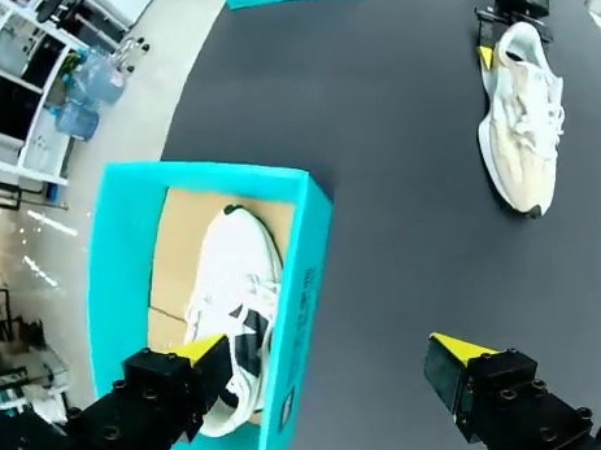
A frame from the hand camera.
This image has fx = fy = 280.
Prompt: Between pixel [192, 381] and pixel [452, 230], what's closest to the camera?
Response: pixel [192, 381]

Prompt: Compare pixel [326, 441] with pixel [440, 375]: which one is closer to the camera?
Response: pixel [440, 375]

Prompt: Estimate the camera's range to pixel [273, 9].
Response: 43.6 cm

